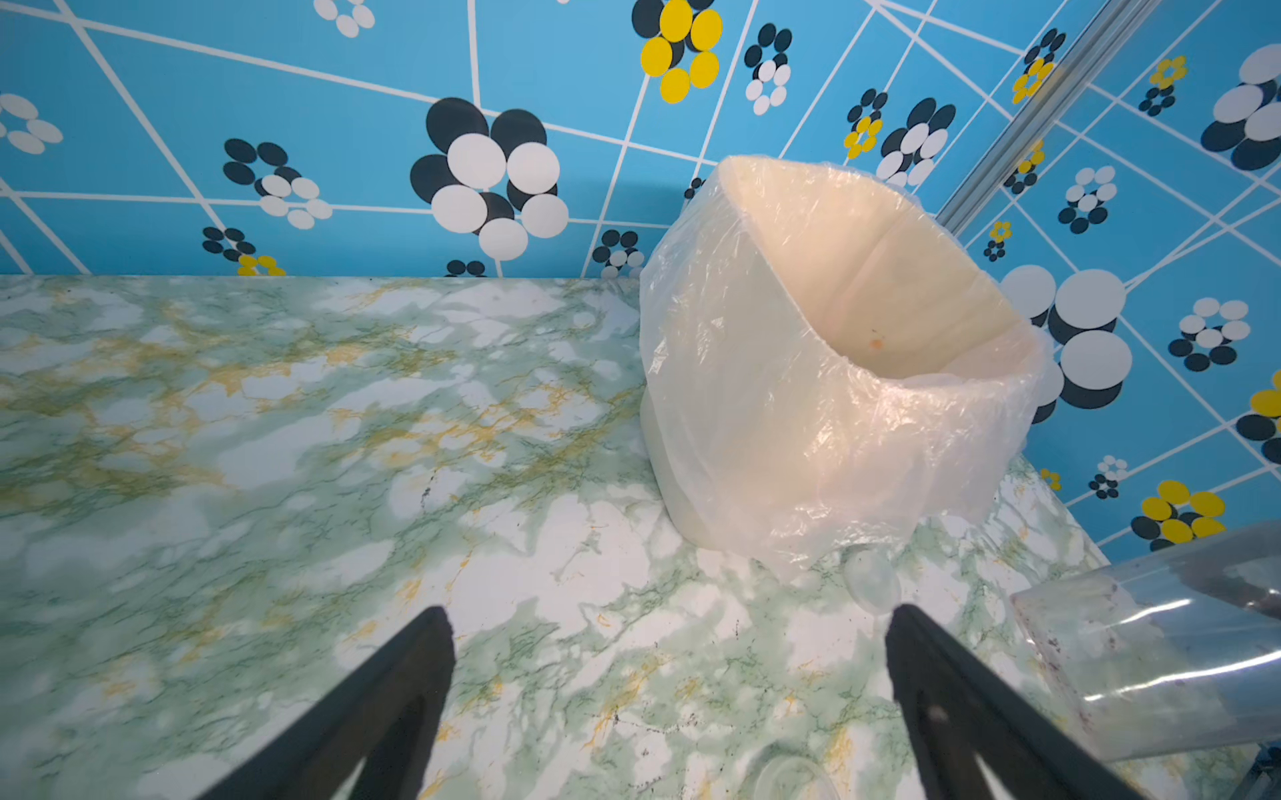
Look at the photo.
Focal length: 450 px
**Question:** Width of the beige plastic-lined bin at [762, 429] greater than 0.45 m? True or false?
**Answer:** false

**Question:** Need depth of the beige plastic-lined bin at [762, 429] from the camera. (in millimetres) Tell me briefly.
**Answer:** The depth of the beige plastic-lined bin at [762, 429] is 242 mm.

